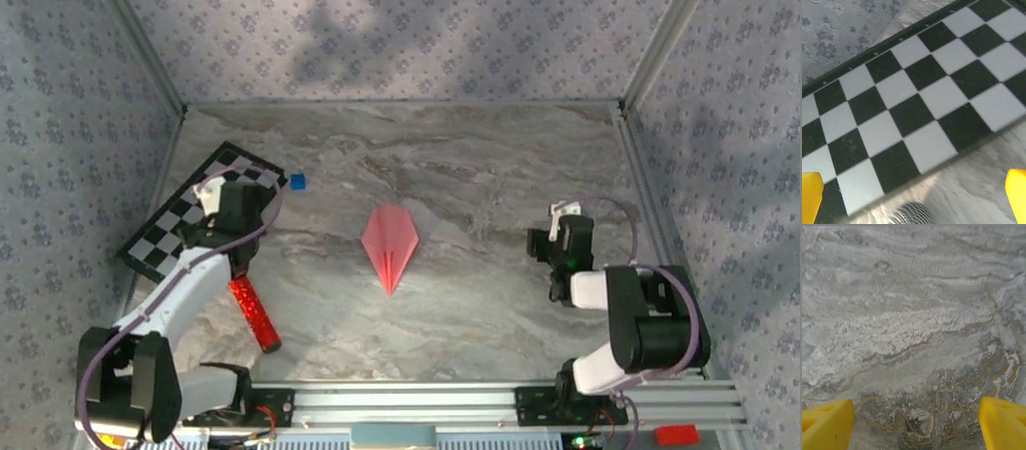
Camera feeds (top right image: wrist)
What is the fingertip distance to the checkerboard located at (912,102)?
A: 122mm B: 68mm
A
